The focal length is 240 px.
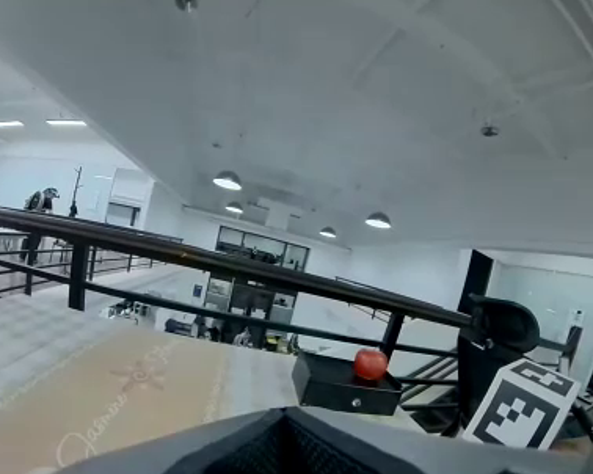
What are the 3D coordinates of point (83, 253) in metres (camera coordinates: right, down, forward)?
(-0.829, 0.024, 0.735)

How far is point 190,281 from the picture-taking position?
23.323ft

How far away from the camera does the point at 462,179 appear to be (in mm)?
4057

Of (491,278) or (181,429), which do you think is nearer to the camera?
(181,429)

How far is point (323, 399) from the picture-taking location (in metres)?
0.42

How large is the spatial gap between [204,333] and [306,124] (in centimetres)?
630.8

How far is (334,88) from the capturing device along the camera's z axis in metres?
3.21

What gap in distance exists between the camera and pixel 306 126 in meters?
4.06

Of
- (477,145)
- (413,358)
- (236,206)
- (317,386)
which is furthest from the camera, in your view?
(236,206)

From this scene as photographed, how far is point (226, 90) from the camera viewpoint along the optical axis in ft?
11.18

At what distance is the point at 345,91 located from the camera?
3.22m

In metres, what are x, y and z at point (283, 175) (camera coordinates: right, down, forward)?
(-0.307, -1.487, 5.734)

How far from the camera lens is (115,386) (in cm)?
29.6

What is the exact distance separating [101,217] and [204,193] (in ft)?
10.15

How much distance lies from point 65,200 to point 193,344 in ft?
18.66

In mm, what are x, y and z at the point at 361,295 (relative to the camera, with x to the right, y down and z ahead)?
(281, 244, 973)

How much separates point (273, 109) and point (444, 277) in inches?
176.97

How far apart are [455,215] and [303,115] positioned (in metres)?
3.28

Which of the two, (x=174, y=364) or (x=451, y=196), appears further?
(x=451, y=196)

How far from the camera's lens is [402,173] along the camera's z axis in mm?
4674

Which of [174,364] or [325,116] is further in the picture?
[325,116]

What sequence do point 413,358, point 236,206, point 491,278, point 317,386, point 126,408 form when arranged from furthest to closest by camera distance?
point 236,206
point 491,278
point 413,358
point 317,386
point 126,408

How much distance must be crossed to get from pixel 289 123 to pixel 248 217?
3.83 metres
